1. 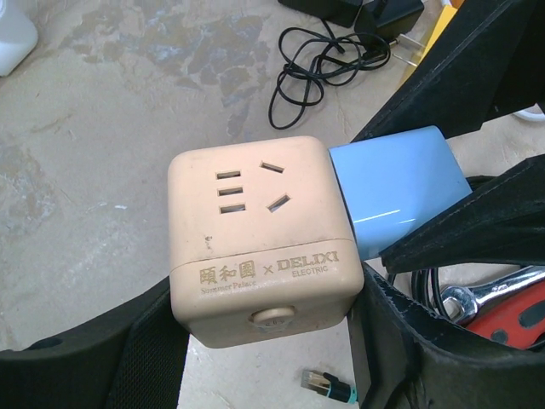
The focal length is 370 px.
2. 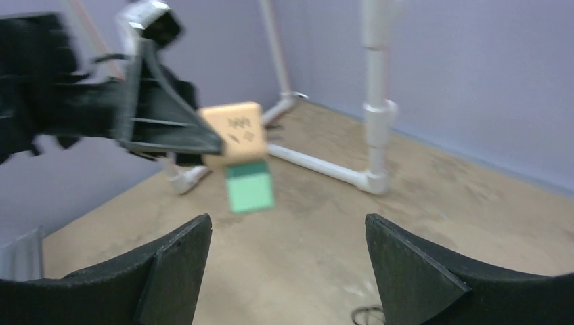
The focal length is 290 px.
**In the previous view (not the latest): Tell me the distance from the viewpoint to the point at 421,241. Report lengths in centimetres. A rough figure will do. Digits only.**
11

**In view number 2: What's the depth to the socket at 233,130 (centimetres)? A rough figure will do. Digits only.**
27

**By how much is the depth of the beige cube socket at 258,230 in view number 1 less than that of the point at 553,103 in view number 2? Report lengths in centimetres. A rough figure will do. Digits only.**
31

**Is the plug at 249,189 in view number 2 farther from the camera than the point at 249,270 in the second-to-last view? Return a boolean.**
true

